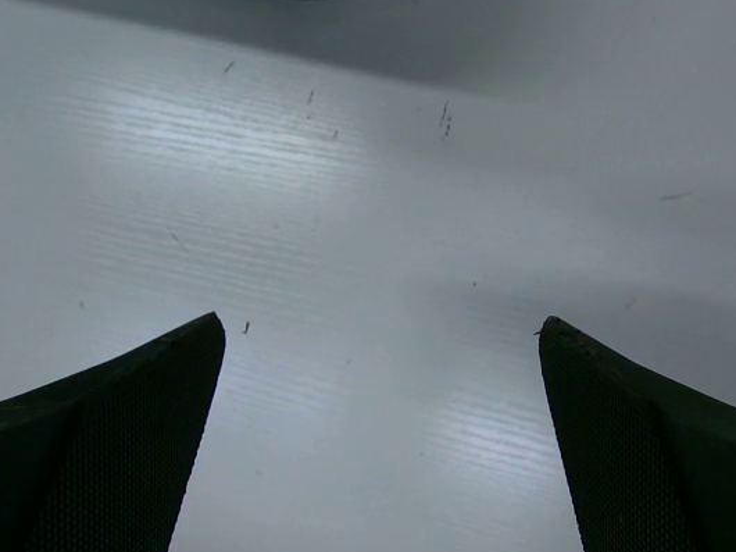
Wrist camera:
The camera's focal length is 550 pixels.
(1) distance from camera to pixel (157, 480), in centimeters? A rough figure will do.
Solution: 11 centimeters
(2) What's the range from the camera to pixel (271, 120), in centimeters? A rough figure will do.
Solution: 29 centimeters
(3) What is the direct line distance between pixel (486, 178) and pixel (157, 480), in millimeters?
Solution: 210 millimeters
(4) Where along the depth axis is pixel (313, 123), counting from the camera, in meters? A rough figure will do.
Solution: 0.28 meters
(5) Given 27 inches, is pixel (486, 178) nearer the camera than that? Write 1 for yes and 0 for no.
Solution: 1
